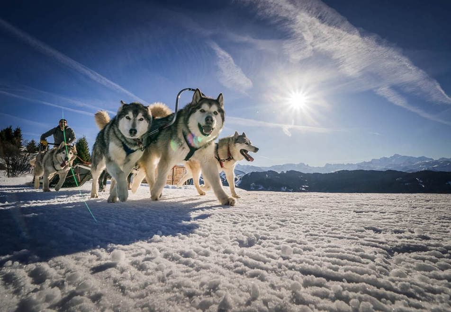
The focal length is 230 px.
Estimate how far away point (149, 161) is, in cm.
175.2
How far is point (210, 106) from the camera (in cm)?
159.3
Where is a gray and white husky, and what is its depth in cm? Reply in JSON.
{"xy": [186, 146], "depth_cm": 158.8}
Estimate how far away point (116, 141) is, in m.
1.523
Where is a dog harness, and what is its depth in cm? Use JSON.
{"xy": [191, 148], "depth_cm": 157.9}
